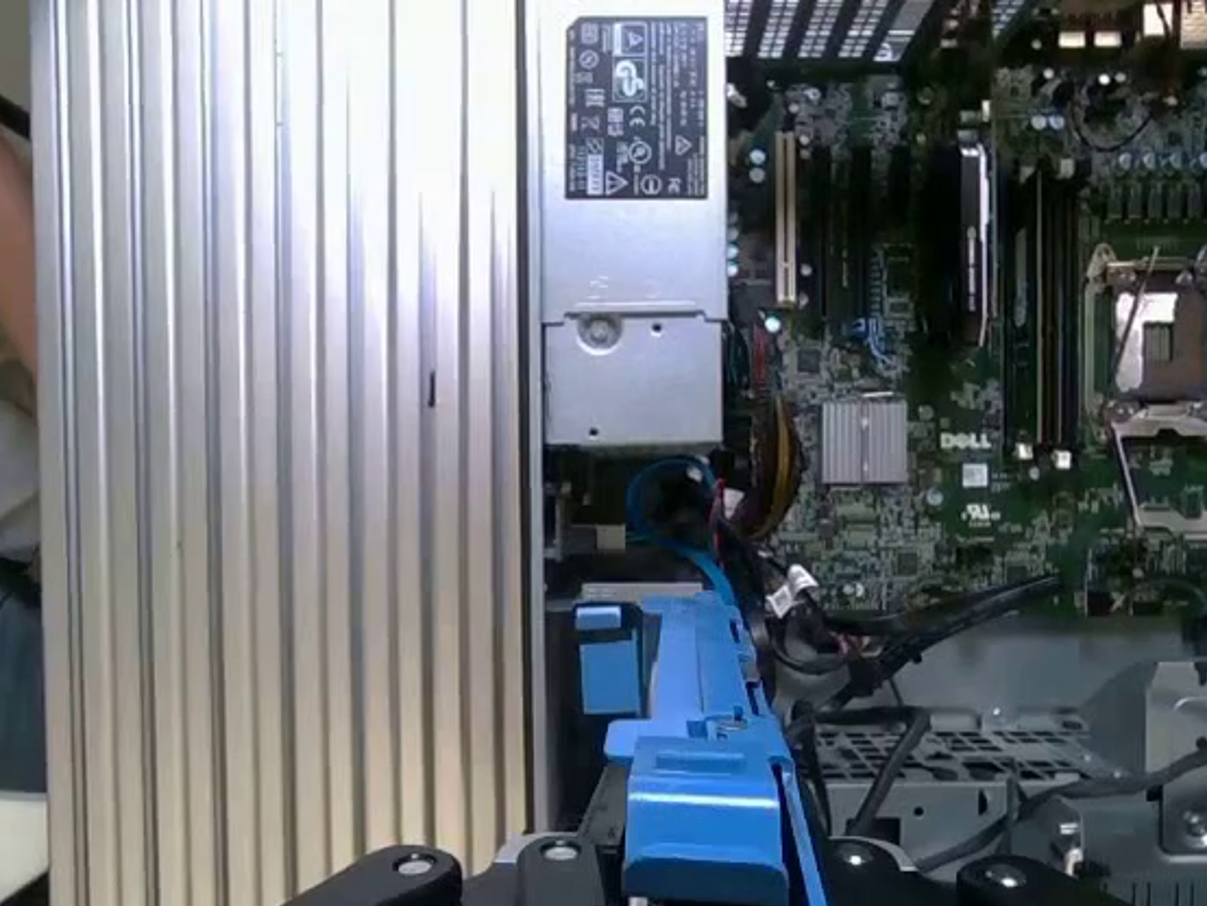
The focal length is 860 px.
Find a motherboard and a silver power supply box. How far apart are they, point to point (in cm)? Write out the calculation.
Motherboard: pixel (1025, 295), depth ≈ 42.2 cm
Silver power supply box: pixel (632, 86), depth ≈ 29.9 cm
Difference in the image plane ≈ 19.8 cm
Depth difference = 42.2 − 29.9 = 12.3 cm
Total distance = √(difference in the image plane² + depth difference²) = √(19.8² + 12.3²) = 23.3 cm
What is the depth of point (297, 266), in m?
0.466
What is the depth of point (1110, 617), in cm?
46.0
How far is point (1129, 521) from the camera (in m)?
0.446
